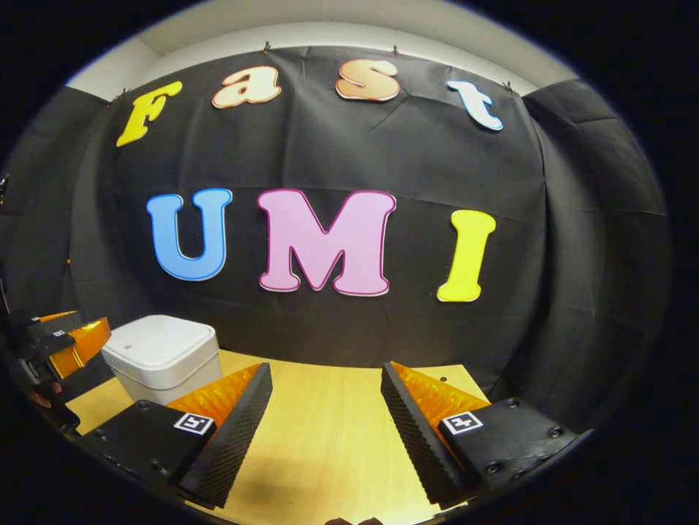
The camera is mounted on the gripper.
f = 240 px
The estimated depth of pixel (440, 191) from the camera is 66.5 centimeters.
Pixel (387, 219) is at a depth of 67.2 centimeters.
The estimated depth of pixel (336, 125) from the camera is 61.8 centimeters.
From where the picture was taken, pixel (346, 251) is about 68.2 centimeters away.
